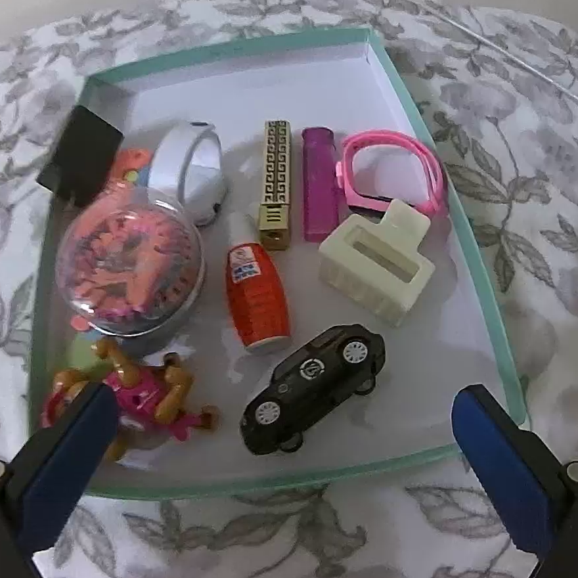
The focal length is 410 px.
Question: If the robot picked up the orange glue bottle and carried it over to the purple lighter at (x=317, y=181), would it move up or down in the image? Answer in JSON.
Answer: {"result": "up"}

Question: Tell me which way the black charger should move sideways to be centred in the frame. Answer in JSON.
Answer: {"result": "right"}

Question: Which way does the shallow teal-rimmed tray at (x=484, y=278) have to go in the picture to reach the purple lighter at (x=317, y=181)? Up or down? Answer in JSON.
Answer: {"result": "up"}

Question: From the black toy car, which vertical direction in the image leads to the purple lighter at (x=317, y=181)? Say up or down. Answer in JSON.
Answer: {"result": "up"}

